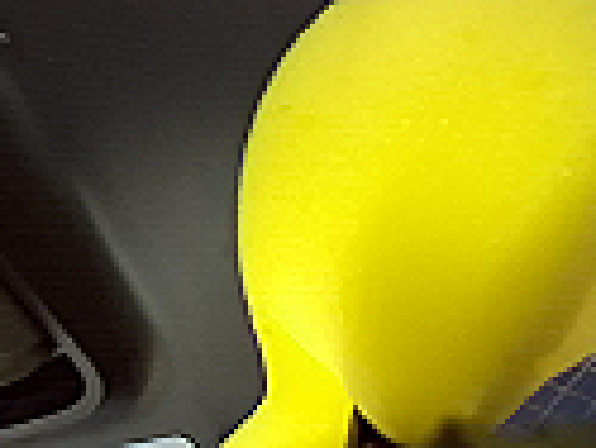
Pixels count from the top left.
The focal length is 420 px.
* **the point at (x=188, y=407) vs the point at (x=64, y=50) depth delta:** 0.091 m.
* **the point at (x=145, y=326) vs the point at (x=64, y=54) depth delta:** 0.063 m.
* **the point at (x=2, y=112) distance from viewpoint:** 0.213 m.
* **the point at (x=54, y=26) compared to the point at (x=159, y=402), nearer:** The point at (x=54, y=26).
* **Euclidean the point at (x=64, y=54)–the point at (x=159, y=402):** 0.225 m.
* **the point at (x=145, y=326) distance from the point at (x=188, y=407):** 0.072 m.
